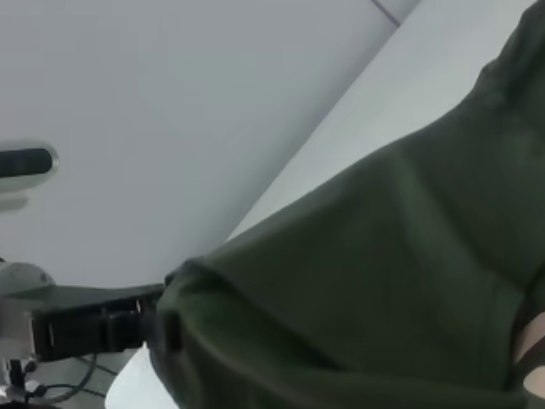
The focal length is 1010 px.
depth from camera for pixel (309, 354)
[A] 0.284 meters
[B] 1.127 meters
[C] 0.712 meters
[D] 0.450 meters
D

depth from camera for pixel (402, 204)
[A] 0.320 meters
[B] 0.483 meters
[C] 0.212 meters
B

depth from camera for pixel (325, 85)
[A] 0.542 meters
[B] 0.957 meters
B

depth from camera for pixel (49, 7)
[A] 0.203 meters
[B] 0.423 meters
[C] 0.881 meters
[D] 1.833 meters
C

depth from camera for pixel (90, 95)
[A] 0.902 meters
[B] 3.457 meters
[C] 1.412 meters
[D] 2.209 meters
A

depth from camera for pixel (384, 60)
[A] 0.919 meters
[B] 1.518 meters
A

